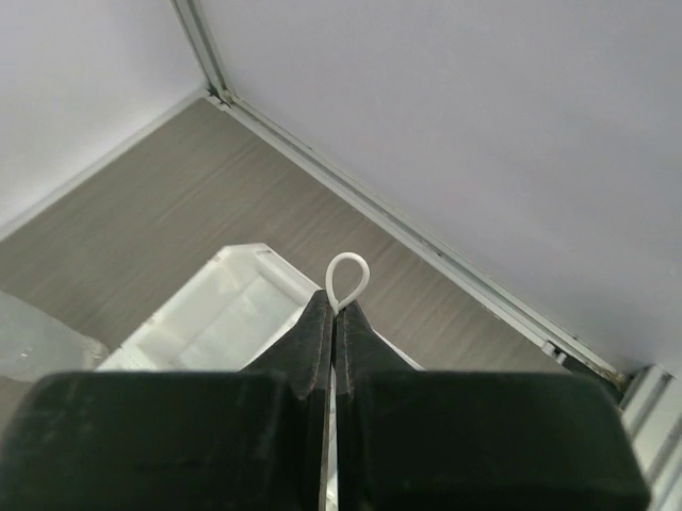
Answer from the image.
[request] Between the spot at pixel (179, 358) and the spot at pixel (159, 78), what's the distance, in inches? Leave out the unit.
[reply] 17.1
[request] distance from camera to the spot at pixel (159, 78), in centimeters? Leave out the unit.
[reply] 63.4
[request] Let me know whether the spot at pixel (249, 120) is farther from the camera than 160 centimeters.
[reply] no
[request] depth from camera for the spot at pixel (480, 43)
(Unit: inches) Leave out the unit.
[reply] 12.2
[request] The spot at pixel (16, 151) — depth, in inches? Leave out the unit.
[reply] 21.6
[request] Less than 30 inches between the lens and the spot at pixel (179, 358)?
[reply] yes
